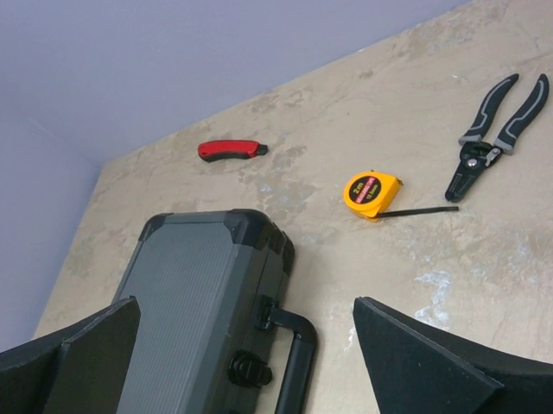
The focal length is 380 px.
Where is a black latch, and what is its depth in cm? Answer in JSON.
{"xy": [249, 371], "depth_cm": 37.9}
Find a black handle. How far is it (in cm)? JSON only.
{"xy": [534, 103], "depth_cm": 39.4}
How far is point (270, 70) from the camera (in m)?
0.69
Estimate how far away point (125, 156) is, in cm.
93.6
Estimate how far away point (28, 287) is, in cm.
78.9
